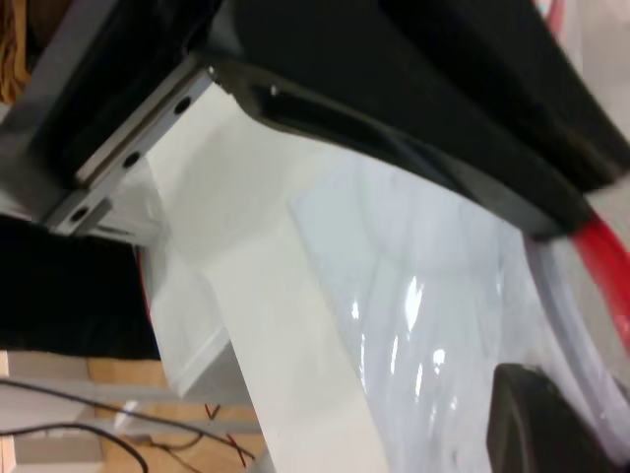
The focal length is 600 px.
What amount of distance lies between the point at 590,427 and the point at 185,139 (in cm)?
49.0

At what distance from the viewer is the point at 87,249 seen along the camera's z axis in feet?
3.560

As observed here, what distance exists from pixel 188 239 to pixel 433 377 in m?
0.274

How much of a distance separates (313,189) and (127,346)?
2.615ft

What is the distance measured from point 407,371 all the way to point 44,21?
1.877 m

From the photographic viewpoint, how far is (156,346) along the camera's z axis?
1130 millimetres

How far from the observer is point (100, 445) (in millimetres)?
2052

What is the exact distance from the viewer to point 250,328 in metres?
0.428

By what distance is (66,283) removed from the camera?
1.030 m

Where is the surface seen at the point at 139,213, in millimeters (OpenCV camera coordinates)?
(-330, -55, 1164)

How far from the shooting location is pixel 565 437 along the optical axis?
95 mm

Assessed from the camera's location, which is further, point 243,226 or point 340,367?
point 243,226

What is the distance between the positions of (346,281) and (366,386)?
65mm

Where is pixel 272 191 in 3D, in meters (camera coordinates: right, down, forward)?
(-0.027, -0.037, 0.438)

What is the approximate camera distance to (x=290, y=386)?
0.386 m

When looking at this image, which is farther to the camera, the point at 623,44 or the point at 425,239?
the point at 425,239

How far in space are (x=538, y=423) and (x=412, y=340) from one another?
22.2cm

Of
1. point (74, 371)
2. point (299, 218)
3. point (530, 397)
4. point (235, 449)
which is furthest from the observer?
point (74, 371)

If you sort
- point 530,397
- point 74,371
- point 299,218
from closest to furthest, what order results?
1. point 530,397
2. point 299,218
3. point 74,371

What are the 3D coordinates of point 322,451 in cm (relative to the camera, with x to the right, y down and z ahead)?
(0.8, 12.5, 35.7)

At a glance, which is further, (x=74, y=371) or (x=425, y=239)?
(x=74, y=371)

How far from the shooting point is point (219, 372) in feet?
3.394

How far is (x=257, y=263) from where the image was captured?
1.428ft
